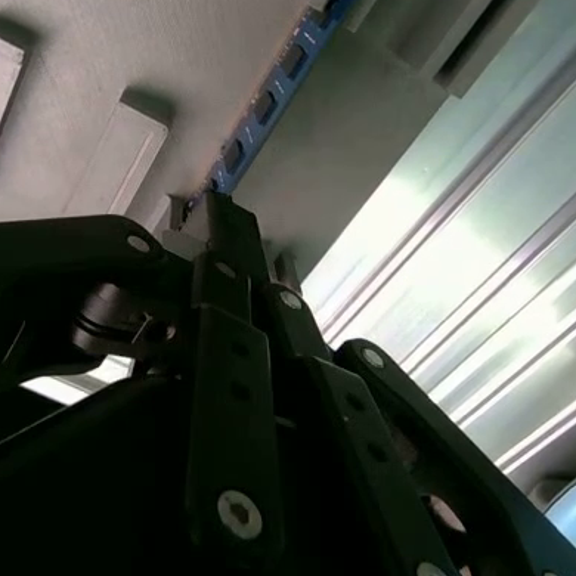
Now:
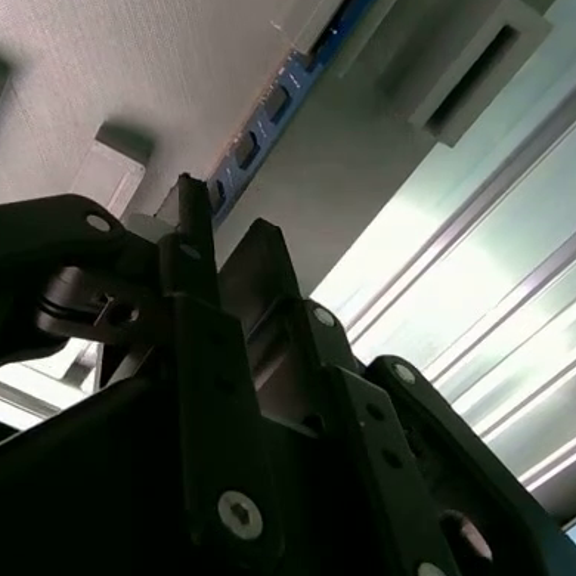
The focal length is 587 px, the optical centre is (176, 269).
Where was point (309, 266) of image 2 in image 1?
[324, 224]
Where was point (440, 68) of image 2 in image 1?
[448, 22]
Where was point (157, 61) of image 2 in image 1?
[177, 25]
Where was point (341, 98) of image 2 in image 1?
[353, 57]
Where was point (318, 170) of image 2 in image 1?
[331, 129]
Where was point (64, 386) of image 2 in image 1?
hidden
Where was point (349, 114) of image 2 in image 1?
[360, 73]
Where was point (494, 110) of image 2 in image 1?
[499, 66]
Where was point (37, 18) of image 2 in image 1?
out of view
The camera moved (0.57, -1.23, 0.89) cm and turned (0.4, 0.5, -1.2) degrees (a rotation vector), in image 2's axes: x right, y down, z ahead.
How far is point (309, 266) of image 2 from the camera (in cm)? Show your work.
Match in image 1: (324, 224)
Lens distortion: small
Without the rotation = (324, 224) rotated by (-0.4, -0.5, 1.2) degrees = (319, 231)
Disparity in y = 231 - 266 = -35 px
Pixels from centre = 231 - 269 = -38 px
Depth = (focal length * move down - pixels from centre * move ahead) / disparity = (587 * (-1.23) - (-38) * 0.89) / (-35) = (-722.01 - (-33.82)) / (-35) = -688.19 / (-35) = 19.7 cm
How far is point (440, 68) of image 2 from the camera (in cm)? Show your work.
Match in image 1: (448, 22)
Lens distortion: small
Without the rotation = (448, 22) rotated by (-0.4, -0.5, 1.2) degrees = (446, 33)
Disparity in y = 33 - 68 = -35 px
Pixels from centre = 33 - 269 = -236 px
Depth = (focal length * move down - pixels from centre * move ahead) / disparity = (587 * (-1.23) - (-236) * 0.89) / (-35) = (-722.01 - (-210.04)) / (-35) = -511.97 / (-35) = 14.6 cm
